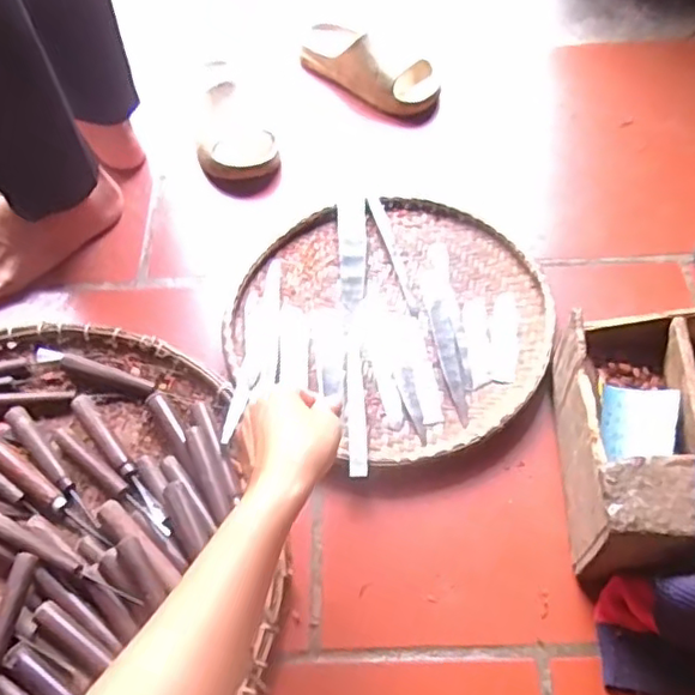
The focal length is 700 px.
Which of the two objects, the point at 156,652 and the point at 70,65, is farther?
the point at 70,65

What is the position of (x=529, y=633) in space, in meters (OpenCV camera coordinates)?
(0.149, 0.235, 0.578)

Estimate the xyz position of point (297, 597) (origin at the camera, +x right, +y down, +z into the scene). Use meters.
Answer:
(-0.042, 0.213, 0.600)

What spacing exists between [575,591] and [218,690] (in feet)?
1.115

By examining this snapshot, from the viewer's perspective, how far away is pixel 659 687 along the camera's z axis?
544 mm

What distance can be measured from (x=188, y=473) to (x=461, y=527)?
9.94 inches

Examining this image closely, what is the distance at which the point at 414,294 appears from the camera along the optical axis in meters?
0.769

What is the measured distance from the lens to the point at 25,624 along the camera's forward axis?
57.5 cm

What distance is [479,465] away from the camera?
25.99 inches

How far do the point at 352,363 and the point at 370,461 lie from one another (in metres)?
0.119

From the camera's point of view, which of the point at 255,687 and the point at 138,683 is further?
the point at 255,687

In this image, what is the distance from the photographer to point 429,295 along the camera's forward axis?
30.20 inches

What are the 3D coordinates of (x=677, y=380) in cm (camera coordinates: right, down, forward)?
(28.4, 2.8, 60.6)

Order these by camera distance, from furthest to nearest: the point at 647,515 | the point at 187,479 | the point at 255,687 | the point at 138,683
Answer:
the point at 187,479 > the point at 255,687 > the point at 647,515 > the point at 138,683

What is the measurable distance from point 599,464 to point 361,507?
0.224 m

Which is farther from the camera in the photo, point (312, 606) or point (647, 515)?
point (312, 606)

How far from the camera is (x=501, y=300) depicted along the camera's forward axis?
75.1 cm

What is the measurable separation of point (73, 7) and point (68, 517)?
50.6cm

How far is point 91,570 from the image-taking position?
0.594 meters

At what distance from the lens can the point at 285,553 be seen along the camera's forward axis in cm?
61.3

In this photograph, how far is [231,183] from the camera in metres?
0.882

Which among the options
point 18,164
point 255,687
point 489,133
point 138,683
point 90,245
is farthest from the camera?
point 489,133

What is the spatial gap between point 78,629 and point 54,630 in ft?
0.061
